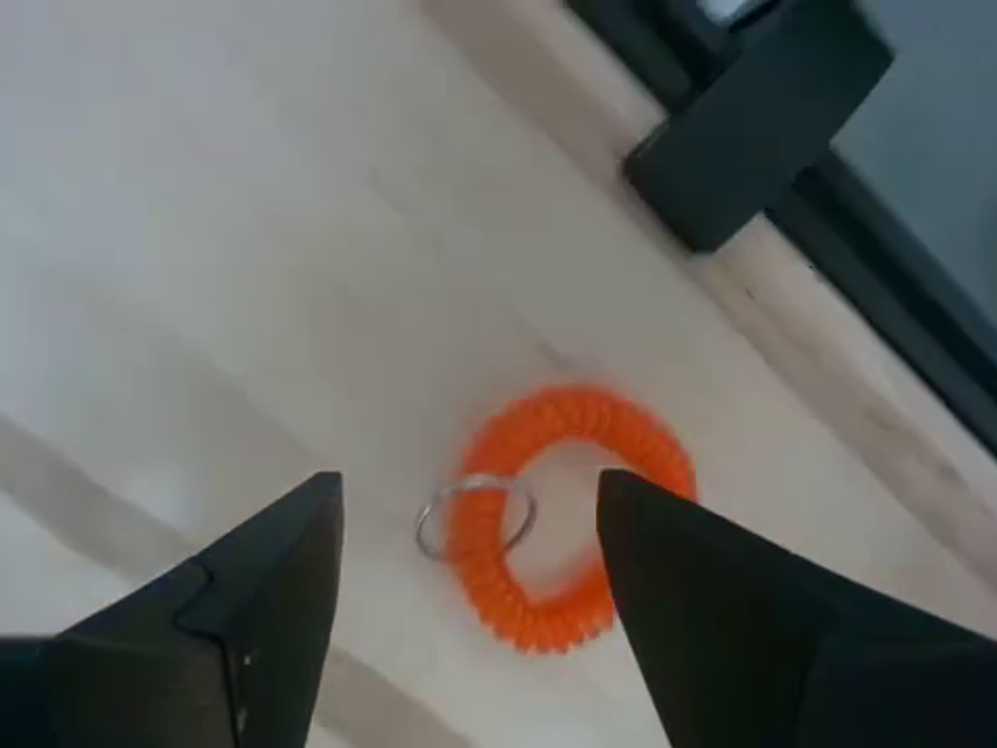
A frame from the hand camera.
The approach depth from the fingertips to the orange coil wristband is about 1.2 inches.
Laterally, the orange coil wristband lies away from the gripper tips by 0.8 inches right.
